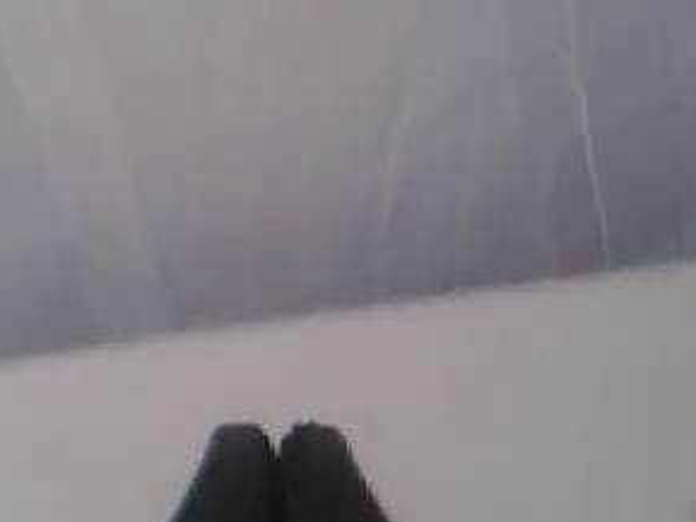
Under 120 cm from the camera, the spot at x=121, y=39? Yes.
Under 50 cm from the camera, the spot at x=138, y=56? No.
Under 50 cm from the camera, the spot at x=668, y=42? No.
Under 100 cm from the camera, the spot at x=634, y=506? Yes.
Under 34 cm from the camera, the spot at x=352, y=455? No.
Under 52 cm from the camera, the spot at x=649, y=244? No.
